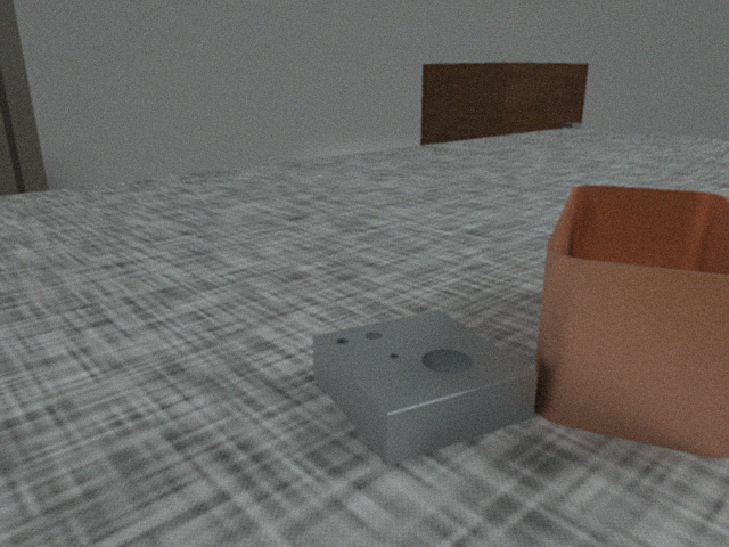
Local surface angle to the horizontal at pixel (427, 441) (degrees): 90
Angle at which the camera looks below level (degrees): 19
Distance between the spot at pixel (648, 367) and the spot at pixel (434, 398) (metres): 0.081
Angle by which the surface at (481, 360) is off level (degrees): 0
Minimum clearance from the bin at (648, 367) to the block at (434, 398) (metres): 0.004
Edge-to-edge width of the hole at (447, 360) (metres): 0.022
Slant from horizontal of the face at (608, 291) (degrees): 90
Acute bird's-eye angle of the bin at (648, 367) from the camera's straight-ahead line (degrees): 23
